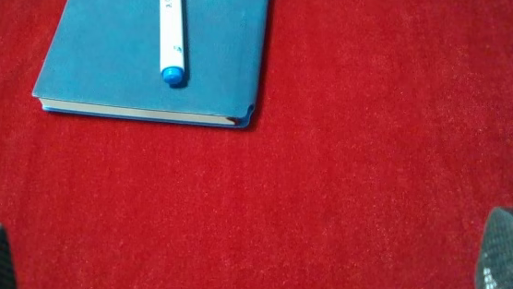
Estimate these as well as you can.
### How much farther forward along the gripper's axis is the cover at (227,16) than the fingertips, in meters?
approximately 0.311 meters

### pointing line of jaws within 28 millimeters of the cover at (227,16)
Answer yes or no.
yes

